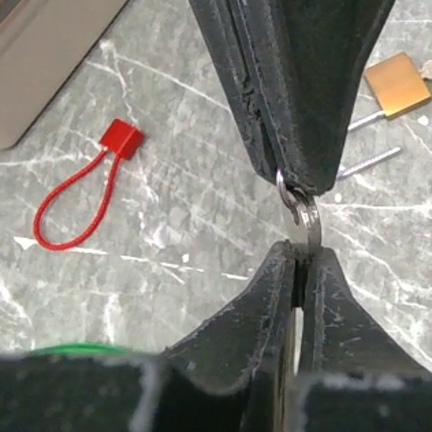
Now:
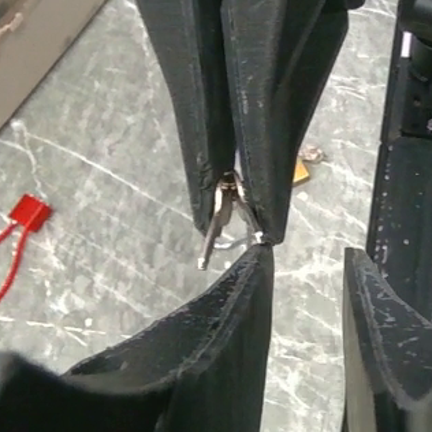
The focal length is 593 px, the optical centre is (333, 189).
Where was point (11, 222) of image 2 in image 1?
[102, 149]
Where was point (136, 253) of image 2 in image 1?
[235, 184]
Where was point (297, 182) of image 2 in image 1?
[414, 107]
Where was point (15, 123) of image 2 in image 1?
[104, 44]
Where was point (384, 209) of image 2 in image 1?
out of view
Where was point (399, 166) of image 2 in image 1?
out of view
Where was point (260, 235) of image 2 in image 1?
moved
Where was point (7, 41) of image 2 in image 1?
out of view
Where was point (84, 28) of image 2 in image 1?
out of view
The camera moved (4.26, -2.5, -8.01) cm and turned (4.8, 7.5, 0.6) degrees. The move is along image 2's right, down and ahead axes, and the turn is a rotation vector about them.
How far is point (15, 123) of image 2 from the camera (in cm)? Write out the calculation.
Match in image 1: (104, 44)
Lens distortion: small
Corrected for the turn = (104, 44) rotated by (-4.8, -7.5, -0.6) degrees = (13, 91)
Disparity in y = 91 - 123 = -32 px
Pixels from centre = 91 - 189 = -98 px
Depth = (focal length * move down - pixels from centre * move ahead) / disparity = (593 * (-2.5) - (-98) * (-8.01)) / (-32) = (-1482.5 - 784.98) / (-32) = -2267.48 / (-32) = 70.9 cm
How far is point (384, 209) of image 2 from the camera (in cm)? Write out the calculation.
Match in image 1: out of view, so can't triangulate
Depth ≈ 61.5 cm
